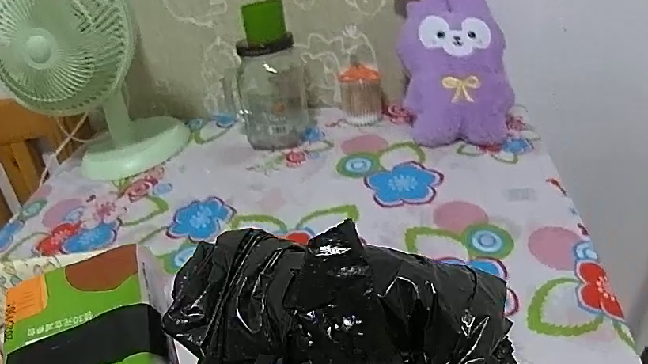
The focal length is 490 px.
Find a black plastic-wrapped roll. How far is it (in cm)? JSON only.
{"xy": [359, 320], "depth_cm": 11.1}
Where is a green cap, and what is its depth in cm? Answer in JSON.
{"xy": [262, 16], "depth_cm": 52.2}
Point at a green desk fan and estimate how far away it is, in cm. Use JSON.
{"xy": [55, 27], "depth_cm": 42.5}
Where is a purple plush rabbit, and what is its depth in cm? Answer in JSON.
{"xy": [451, 45], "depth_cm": 55.9}
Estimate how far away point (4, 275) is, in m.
0.299
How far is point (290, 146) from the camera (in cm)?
61.6
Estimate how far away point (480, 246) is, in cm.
43.2
